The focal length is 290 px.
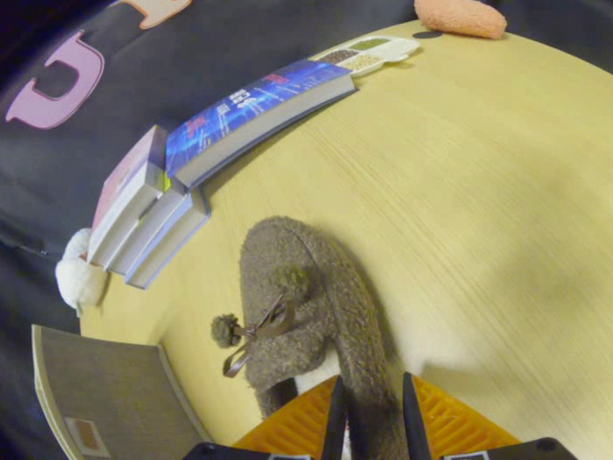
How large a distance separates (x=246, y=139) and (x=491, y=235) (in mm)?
304

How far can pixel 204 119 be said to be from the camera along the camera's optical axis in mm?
407

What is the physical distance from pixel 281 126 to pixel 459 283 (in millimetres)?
298

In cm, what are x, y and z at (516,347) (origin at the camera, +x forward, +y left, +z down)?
(13.3, -13.2, 8.3)

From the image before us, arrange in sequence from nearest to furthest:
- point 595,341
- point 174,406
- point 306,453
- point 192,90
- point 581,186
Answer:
point 306,453
point 595,341
point 581,186
point 174,406
point 192,90

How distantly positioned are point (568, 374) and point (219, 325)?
9.13 inches

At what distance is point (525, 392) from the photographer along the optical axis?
0.113m

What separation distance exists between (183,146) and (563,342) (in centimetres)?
48.0

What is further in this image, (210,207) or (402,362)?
(210,207)

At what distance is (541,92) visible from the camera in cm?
22.1

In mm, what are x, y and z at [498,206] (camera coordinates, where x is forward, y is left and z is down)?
(187, -146, -27)

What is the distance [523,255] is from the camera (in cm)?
15.9

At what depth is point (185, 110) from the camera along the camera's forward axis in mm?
655

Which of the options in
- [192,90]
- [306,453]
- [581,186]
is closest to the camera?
[306,453]

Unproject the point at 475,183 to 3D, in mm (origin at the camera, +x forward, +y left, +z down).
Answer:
(207, -136, -50)

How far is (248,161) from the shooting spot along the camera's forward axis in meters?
0.371

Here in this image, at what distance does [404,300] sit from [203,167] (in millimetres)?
297

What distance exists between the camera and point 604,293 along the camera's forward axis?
0.368 ft

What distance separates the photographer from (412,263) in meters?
0.200

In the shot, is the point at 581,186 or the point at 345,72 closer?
the point at 581,186

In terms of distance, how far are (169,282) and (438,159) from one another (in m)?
0.352

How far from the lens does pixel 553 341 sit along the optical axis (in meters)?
0.120
